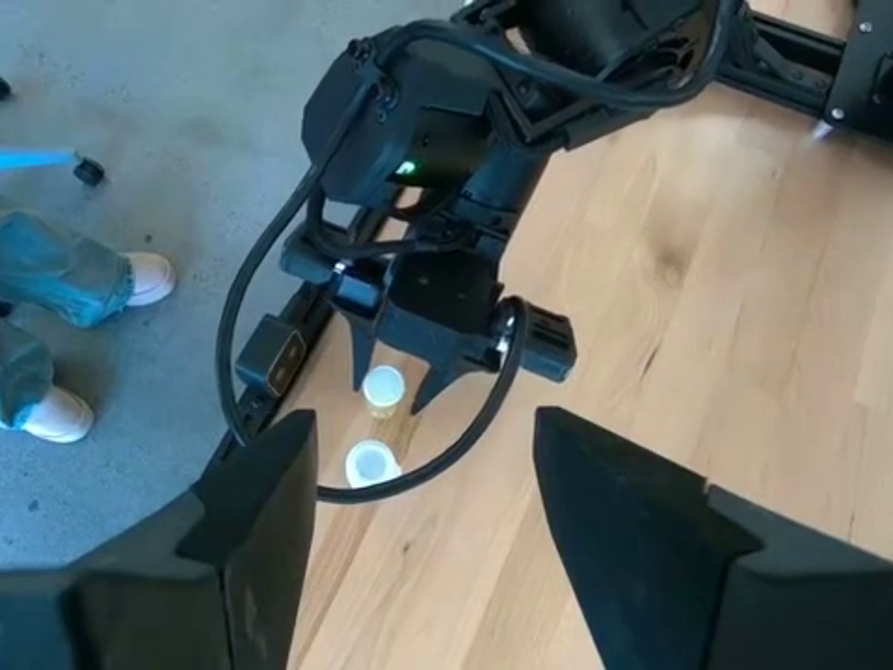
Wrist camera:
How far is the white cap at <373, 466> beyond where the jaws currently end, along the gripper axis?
22.6 centimeters
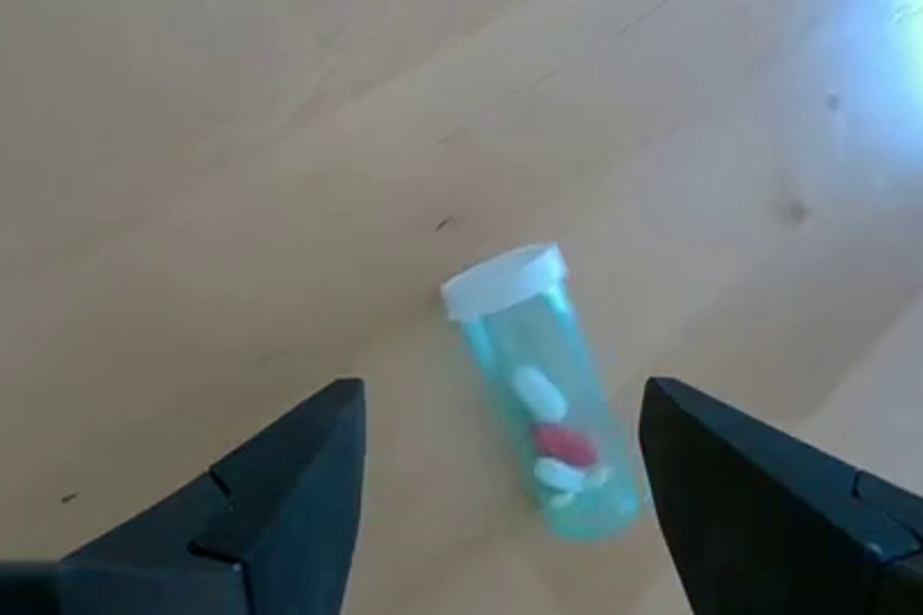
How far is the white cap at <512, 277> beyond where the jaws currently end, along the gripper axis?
5.4 centimeters
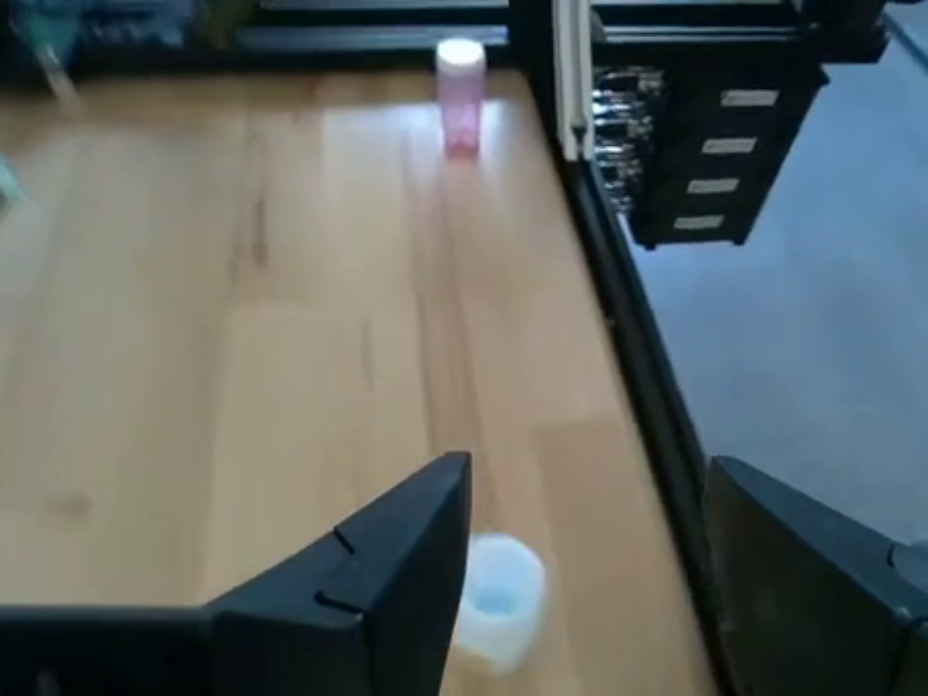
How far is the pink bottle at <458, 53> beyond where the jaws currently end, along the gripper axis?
32.0 centimeters
